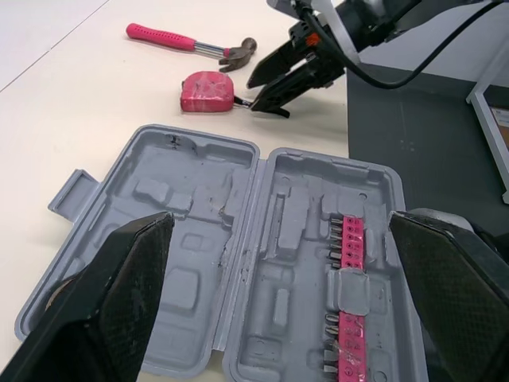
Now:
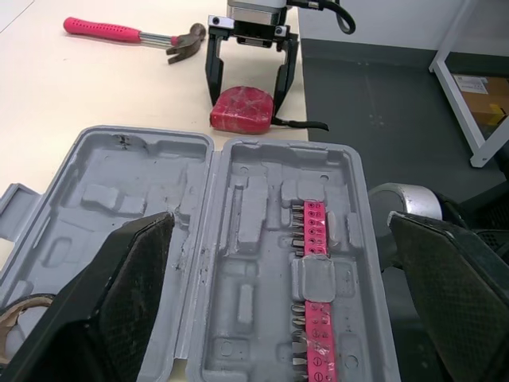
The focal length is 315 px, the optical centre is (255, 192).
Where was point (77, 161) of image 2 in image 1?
[131, 155]
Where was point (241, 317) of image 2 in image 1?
[276, 319]
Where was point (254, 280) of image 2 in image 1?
[289, 286]
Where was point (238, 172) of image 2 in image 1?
[280, 181]
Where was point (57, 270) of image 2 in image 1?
hidden
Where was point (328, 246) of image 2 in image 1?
[364, 262]
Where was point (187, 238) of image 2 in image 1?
[230, 238]
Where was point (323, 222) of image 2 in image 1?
[361, 238]
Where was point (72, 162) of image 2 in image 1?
[128, 156]
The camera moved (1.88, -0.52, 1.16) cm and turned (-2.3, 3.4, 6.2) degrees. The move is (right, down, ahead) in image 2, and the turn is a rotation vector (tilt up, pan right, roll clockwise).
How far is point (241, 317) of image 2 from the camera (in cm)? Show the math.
Same point in image 1: (276, 319)
Lens distortion: small
With the camera's turn undone = (276, 319) rotated by (2.3, -3.4, -6.2) degrees = (270, 302)
Shift in x = 270 − 241 = 29 px
Pixels from centre = 270 − 255 = 15 px
Depth = (focal length × move right − pixels from centre × move ahead) ÷ shift = (315 × 1.88 − 15 × 1.16) ÷ 29 = (592.2 − 17.4) ÷ 29 = 574.8 ÷ 29 = 19.8 cm
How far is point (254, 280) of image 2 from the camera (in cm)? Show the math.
Same point in image 1: (289, 286)
Lens distortion: small
With the camera's turn undone = (289, 286) rotated by (2.3, -3.4, -6.2) degrees = (279, 269)
Shift in x = 279 − 254 = 25 px
Pixels from centre = 279 − 255 = 24 px
Depth = (focal length × move right − pixels from centre × move ahead) ÷ shift = (315 × 1.88 − 24 × 1.16) ÷ 25 = (592.2 − 27.84) ÷ 25 = 564.36 ÷ 25 = 22.6 cm
